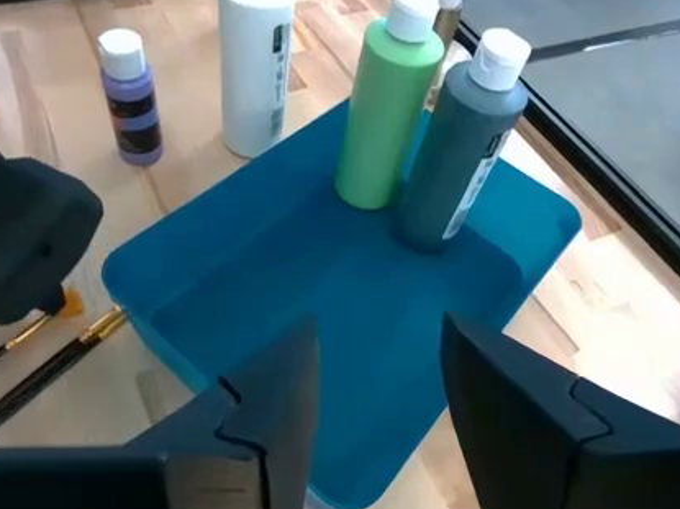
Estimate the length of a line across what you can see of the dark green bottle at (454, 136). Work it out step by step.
True span: about 4.7 cm
Opposite edges: (428, 124), (499, 156)
Apparent span = sqrt((499 - 428)^2 + (156 - 124)^2) = 78 px
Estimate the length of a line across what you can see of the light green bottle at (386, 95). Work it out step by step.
True span: about 4.7 cm
Opposite edges: (352, 88), (422, 104)
Apparent span = sqrt((422 - 352)^2 + (104 - 88)^2) = 72 px
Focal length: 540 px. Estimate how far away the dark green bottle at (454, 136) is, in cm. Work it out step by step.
Distance = focal length * true span / apparent span = 540 * 4.7 / 78 = 32.5 cm
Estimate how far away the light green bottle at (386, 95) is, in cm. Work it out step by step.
Distance = focal length * true span / apparent span = 540 * 4.7 / 72 = 35.2 cm
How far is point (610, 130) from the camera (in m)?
1.963
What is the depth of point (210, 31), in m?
0.522
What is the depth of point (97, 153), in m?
0.411
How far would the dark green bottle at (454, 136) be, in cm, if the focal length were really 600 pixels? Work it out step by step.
Distance = focal length * true span / apparent span = 600 * 4.7 / 78 = 36.2 cm
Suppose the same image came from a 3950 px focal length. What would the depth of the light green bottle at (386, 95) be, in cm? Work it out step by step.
Distance = focal length * true span / apparent span = 3950 * 4.7 / 72 = 257.8 cm
